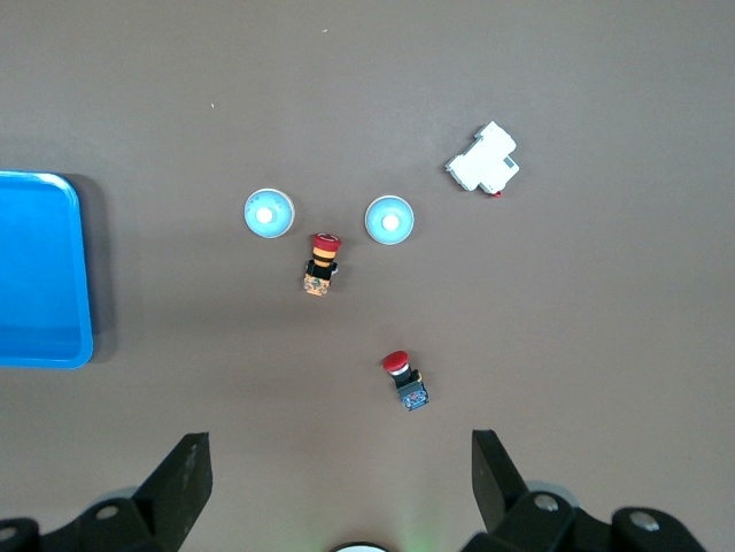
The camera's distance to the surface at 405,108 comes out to 561 millimeters.
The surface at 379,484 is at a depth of 684 millimeters.
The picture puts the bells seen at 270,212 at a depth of 549 millimeters.
